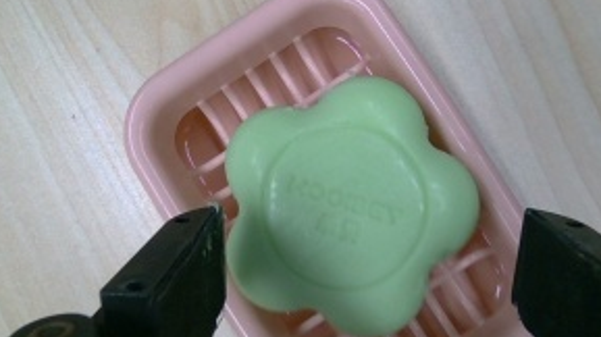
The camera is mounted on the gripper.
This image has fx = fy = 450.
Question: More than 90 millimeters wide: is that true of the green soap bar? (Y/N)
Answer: N

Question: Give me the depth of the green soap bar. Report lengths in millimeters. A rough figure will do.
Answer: 109 millimeters

